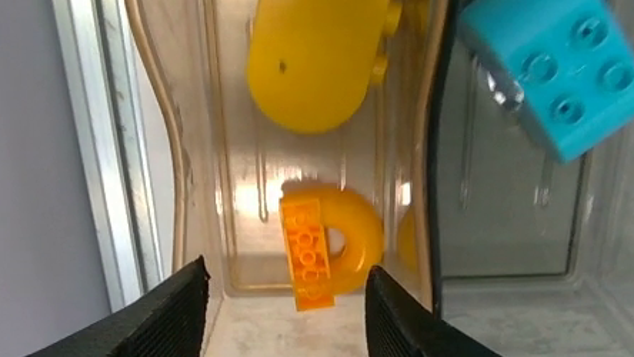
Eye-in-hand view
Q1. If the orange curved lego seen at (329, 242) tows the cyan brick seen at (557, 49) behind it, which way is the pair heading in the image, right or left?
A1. Left

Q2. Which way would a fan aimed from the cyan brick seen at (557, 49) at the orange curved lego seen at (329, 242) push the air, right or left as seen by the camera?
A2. Left

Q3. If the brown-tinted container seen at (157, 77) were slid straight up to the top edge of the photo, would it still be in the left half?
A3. Yes

